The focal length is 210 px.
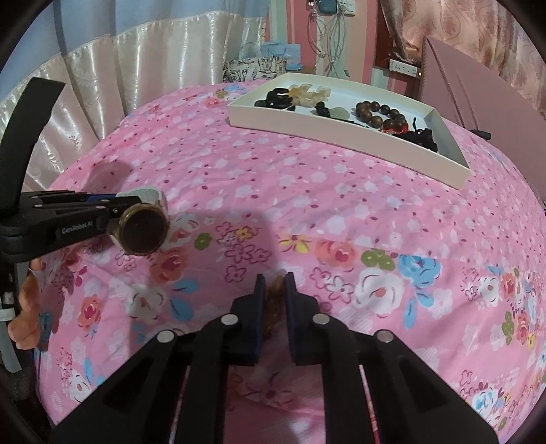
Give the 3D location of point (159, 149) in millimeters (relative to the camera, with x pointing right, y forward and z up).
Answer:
(-157, 247, 103)

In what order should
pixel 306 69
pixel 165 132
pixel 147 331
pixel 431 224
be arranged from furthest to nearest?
pixel 306 69, pixel 165 132, pixel 431 224, pixel 147 331

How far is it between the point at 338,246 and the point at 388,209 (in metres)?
0.07

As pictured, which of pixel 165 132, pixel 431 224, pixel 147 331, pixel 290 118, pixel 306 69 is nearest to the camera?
pixel 147 331

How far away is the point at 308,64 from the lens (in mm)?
831

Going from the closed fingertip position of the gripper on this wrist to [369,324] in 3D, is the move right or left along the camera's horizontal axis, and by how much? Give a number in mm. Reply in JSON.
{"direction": "right", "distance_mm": 57}

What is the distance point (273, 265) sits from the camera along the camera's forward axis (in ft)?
0.45

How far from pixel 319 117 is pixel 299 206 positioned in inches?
4.61

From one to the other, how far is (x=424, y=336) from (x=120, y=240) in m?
0.22

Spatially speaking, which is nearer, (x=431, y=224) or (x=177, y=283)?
(x=177, y=283)

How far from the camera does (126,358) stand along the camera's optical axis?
0.297ft

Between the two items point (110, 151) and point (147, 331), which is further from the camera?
point (110, 151)

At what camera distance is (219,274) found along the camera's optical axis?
135 millimetres

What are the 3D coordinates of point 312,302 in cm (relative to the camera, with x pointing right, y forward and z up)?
(1.7, 8.8, -3.5)

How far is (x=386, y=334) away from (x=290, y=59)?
1.06 meters

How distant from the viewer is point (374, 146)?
20.9 cm

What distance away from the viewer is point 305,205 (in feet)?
0.56

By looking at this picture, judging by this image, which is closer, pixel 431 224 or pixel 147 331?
pixel 147 331

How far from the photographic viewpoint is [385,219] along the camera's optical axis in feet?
0.52

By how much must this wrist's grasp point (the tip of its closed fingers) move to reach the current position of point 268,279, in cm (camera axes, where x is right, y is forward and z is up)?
(-0.5, 0.2, 0.1)

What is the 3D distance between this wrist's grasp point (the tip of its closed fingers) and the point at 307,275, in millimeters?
22

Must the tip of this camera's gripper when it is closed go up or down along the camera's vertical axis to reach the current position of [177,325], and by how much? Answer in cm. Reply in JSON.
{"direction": "down", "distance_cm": 2.7}

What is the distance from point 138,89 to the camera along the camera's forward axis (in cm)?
37.4

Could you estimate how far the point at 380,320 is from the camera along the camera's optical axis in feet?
0.36

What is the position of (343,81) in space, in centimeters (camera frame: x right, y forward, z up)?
(14.4, 34.2, 29.1)

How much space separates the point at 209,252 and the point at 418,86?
1117 mm

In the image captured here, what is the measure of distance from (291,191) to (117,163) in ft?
0.77
